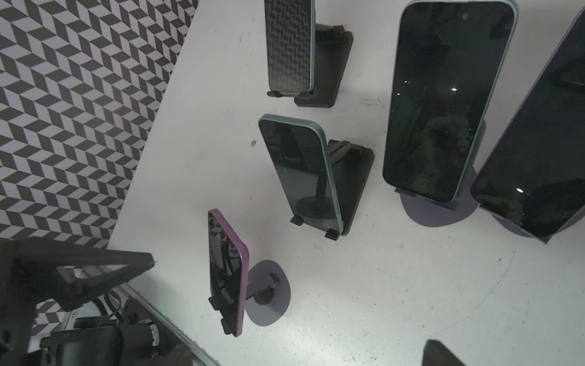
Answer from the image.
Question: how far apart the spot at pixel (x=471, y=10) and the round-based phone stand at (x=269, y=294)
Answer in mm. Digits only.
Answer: 346

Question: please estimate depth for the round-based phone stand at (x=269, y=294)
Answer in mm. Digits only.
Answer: 365

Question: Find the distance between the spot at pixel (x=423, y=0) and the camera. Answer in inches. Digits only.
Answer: 7.2

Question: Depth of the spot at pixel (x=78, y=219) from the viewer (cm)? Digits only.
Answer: 57.8

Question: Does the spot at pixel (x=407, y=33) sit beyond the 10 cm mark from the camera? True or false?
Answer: True

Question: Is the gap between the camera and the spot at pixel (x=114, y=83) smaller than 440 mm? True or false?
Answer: False

